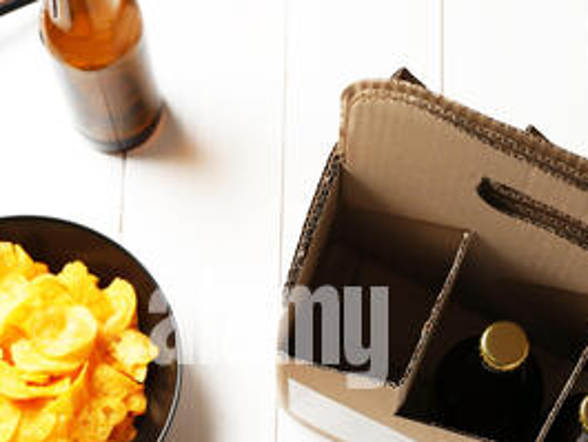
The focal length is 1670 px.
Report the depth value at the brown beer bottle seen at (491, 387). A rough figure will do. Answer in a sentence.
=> It's 97 centimetres away.
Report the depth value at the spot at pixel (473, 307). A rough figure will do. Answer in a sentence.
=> It's 102 centimetres away.
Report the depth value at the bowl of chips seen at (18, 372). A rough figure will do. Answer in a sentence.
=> It's 101 centimetres away.
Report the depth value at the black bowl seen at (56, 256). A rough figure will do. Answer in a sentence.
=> It's 106 centimetres away.
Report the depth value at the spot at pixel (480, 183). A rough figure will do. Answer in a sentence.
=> It's 90 centimetres away.
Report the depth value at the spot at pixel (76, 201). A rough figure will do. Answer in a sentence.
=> It's 110 centimetres away.
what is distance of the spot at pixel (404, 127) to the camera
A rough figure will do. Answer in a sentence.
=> It's roughly 89 centimetres from the lens.
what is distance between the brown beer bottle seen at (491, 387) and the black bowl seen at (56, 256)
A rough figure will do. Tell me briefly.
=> Close to 29 centimetres.
